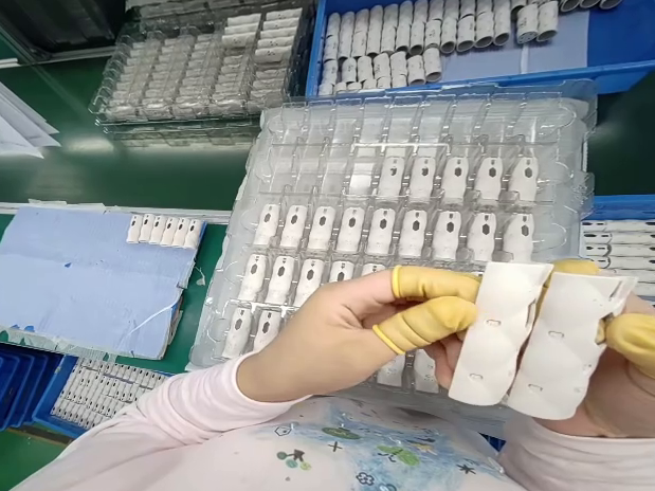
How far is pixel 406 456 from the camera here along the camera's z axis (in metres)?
0.203

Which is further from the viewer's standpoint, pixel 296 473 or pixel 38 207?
pixel 38 207

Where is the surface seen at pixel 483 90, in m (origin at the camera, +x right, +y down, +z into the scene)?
(0.166, -0.226, 0.484)

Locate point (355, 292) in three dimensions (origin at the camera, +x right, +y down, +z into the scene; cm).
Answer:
(1.2, 2.9, 15.9)

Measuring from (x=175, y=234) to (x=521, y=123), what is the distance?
1.813 ft

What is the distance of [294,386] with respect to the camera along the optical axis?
0.156m

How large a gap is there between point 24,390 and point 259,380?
5.086 feet

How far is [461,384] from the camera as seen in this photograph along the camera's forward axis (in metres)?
0.147

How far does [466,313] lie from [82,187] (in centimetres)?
195.0

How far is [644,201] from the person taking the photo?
68.0 centimetres

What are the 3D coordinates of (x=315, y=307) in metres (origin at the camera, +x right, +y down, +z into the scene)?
(-0.006, 0.040, 0.161)

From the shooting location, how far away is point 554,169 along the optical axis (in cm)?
44.9

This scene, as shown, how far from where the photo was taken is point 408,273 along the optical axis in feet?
0.516

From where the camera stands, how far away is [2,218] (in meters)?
0.758

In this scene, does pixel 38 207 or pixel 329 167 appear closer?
pixel 329 167

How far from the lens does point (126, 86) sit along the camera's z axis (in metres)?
0.836

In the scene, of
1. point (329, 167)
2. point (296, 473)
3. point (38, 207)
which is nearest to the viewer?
point (296, 473)

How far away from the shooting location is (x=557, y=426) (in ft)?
0.627

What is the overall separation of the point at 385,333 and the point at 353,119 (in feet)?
1.456

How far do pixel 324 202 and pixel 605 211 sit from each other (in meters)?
0.479

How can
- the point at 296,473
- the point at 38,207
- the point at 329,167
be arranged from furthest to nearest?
the point at 38,207 → the point at 329,167 → the point at 296,473

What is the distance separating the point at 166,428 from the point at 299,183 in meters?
0.392
